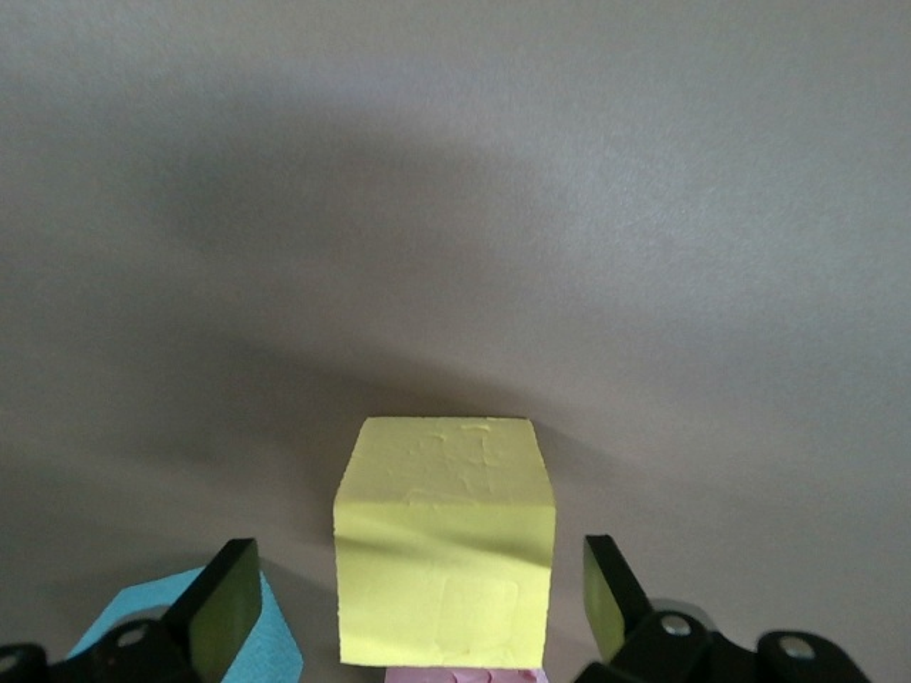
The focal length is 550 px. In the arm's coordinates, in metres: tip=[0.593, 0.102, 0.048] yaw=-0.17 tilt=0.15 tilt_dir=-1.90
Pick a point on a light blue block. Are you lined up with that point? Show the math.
Light blue block: at (271, 655)
Where the gripper would land: (422, 544)
Gap right in the picture ≈ -0.065 m
Gap up in the picture ≈ -0.074 m
Picture right, in the arm's axes = (cos(yaw), sin(yaw)) = (cos(-0.17), sin(-0.17)) = (0.986, -0.169)
Picture up, in the arm's axes = (-sin(yaw), cos(yaw)) = (0.169, 0.986)
Move = gap right × picture right + gap up × picture up = -0.065 × (0.986, -0.169) + (-0.074) × (0.169, 0.986) = (-0.077, -0.062) m
Target = tip + move = (0.593, 0.102) + (-0.077, -0.062) = (0.516, 0.040) m
Length of the move = √((-0.077)² + (-0.062)²) = 0.099 m
Lined up (within 0.02 m)? 0.099 ≥ 0.02, so no
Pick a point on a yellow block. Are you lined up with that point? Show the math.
Yellow block: at (447, 515)
Where the gripper would land: (422, 544)
Gap right in the picture ≈ 0.007 m
Gap up in the picture ≈ 0.015 m
Picture right, in the arm's axes = (cos(yaw), sin(yaw)) = (cos(-0.17), sin(-0.17)) = (0.986, -0.169)
Picture up, in the arm's axes = (-sin(yaw), cos(yaw)) = (0.169, 0.986)
Move = gap right × picture right + gap up × picture up = 0.007 × (0.986, -0.169) + 0.015 × (0.169, 0.986) = (0.009, 0.014) m
Target = tip + move = (0.593, 0.102) + (0.009, 0.014) = (0.602, 0.116) m
Length of the move = √(0.009² + 0.014²) = 0.017 m
Lined up (within 0.02 m)? 0.017 < 0.02, so yes
